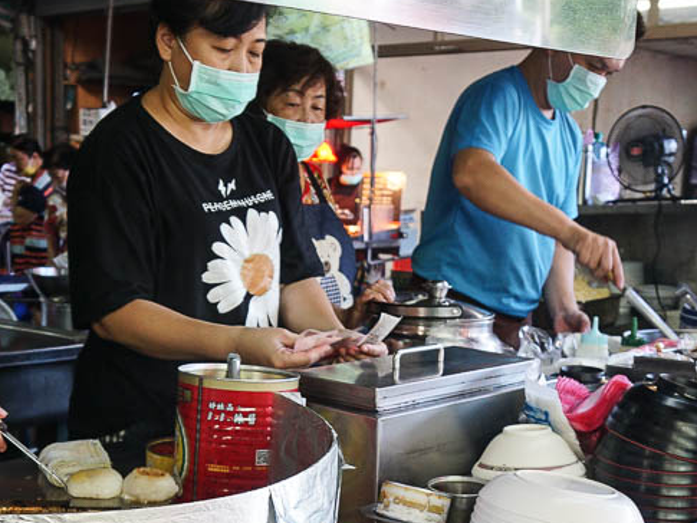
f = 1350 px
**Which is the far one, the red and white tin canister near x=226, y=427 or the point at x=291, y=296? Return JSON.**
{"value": "point at x=291, y=296"}

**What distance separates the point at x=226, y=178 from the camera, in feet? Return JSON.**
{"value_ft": 7.6}

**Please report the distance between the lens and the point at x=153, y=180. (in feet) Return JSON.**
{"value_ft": 7.2}

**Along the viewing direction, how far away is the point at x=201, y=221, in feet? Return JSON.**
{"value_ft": 7.4}

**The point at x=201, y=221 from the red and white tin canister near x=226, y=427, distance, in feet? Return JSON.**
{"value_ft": 2.4}

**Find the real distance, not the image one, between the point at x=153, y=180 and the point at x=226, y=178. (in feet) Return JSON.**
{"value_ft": 0.5}

